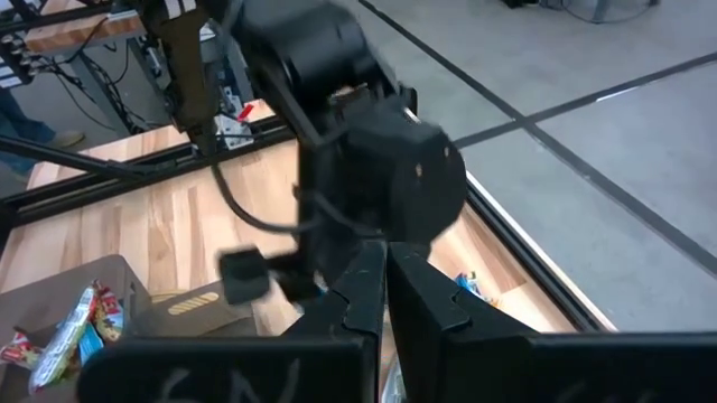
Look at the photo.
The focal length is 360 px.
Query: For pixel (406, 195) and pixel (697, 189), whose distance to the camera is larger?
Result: Pixel (697, 189) sits farther back.
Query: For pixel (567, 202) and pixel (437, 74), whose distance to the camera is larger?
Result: Pixel (437, 74) sits farther back.
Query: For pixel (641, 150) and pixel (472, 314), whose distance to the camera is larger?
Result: Pixel (641, 150) sits farther back.
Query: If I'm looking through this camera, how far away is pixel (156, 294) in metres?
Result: 0.51m.
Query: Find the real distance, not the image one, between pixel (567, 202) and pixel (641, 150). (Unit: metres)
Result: Approximately 0.58m.
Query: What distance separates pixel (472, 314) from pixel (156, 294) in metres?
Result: ~0.55m
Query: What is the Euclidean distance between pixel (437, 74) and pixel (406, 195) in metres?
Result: Around 2.51m.
